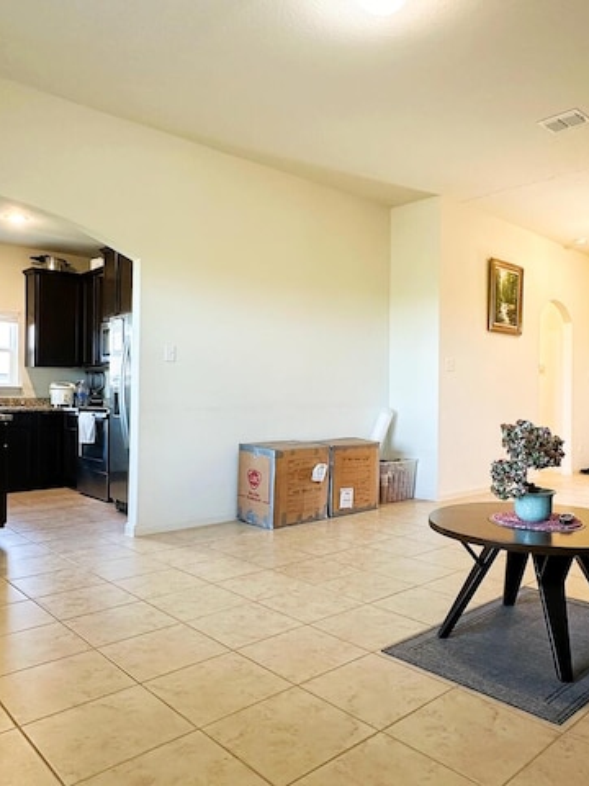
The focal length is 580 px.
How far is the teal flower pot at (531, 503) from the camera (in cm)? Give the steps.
Opposite edges: (513, 505), (553, 505)
Physical size ≈ 16.6 cm
Size in the image = 553 - 513 = 40 px
Depth = focal length × physical size / size in the image = 580 × 16.6 / 40 = 240.7 cm
